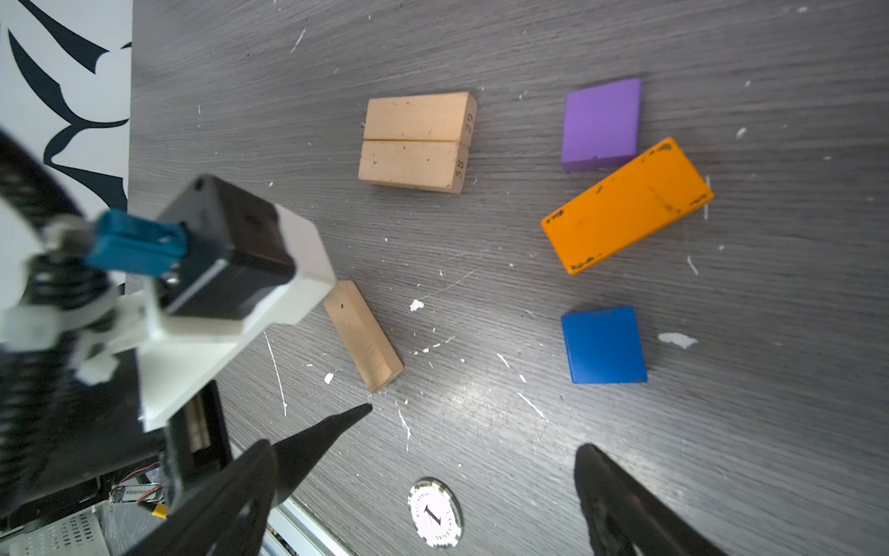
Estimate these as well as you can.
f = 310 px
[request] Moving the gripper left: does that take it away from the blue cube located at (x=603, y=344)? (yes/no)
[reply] Yes.
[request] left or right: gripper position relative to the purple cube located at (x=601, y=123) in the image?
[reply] Left.
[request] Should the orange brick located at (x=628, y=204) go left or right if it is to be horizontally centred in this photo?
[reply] Left.
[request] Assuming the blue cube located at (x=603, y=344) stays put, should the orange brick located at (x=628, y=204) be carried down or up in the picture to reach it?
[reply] Down.
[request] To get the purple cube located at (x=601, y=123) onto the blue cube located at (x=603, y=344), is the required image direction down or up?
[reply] Down.
